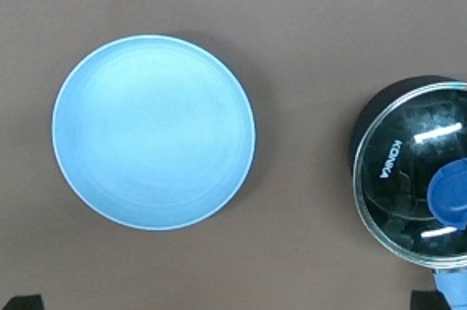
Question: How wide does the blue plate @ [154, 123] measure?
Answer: 19.7 centimeters.

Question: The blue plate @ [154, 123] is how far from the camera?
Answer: 62.7 centimeters.

